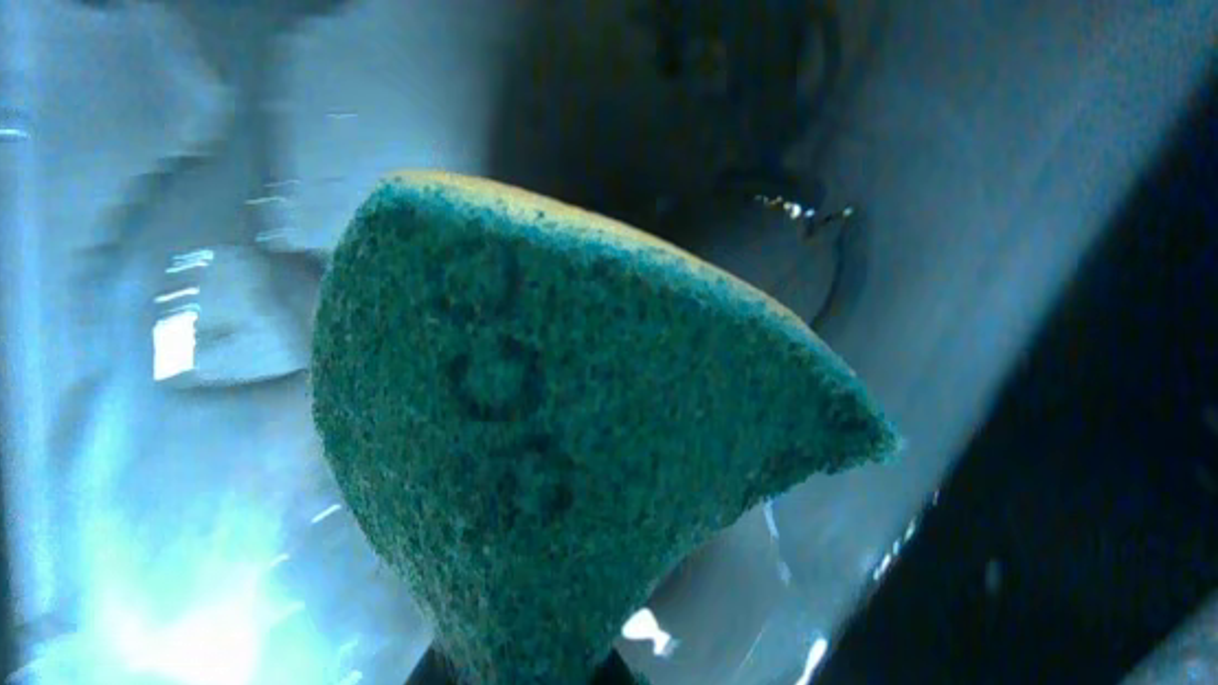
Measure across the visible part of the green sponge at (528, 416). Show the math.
Physical size ≈ 4.5 cm
Edge pixels: (380, 554), (698, 261)
Size in the image = √((698 − 380)² + (554 − 261)²) = 432 px
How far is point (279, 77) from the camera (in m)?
0.109
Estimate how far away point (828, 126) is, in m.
0.100
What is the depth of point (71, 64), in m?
0.113
